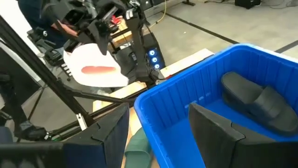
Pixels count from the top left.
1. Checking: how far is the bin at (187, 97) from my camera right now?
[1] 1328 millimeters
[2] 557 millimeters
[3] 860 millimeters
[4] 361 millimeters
[2] 557 millimeters
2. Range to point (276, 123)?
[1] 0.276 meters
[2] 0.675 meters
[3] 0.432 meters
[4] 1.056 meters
[3] 0.432 meters
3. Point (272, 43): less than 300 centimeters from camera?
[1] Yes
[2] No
[1] Yes
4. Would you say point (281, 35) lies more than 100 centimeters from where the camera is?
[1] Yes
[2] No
[1] Yes
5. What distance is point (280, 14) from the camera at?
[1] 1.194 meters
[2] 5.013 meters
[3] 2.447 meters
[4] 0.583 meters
[3] 2.447 meters
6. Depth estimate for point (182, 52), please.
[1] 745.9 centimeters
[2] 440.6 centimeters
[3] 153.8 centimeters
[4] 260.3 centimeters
[4] 260.3 centimeters
